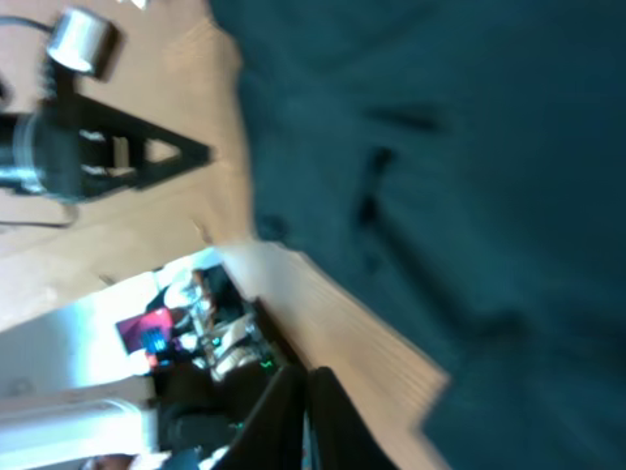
Estimate the true distance between point column 474, row 259 and point column 134, row 325. [inches]
~145.8in

Please tell me the depth of point column 221, row 112 as seen from the camera. [inches]
~18.9in

Does point column 134, row 325 sit beyond the 200in mark from the camera?
no

Give the depth of point column 304, row 65 relative to the camera. [inches]
~8.3in

What's the z-distance of point column 519, row 132 from the camera in inches?
~4.7in

Please report the distance between the lens and point column 59, row 178. [inches]
~10.3in

How far is point column 474, row 259 from me, looking through this camera in inches?
~6.0in

